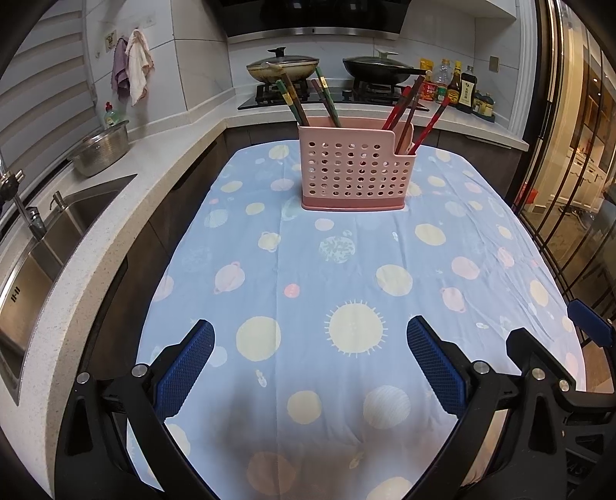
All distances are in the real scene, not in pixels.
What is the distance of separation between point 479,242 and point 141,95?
104.8cm

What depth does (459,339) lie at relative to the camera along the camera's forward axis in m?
0.226

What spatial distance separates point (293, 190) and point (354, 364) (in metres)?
0.323

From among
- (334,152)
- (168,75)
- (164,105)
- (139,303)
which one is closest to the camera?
(334,152)

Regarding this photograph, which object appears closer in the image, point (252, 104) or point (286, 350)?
point (286, 350)

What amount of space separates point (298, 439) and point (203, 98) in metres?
1.090

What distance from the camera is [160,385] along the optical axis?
0.193 ft

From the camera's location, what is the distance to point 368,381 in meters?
0.208

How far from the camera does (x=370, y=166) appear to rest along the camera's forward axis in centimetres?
33.4

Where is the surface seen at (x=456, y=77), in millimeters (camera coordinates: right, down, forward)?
(767, -899, 803)

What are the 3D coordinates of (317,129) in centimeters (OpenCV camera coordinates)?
(1.2, -16.3, 29.4)

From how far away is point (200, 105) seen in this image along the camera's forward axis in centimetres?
74.1

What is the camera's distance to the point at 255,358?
8.98 inches

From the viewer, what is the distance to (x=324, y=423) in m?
0.180

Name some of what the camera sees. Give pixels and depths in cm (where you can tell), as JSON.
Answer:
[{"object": "sink", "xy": [50, 246]}, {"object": "steel colander", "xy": [102, 148]}, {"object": "pink perforated utensil holder", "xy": [355, 169], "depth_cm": 33.9}, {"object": "blue tablecloth", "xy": [308, 277], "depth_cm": 30.1}]

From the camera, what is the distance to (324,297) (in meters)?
0.280

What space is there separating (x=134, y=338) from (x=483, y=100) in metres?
1.590

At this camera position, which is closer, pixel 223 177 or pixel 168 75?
pixel 223 177
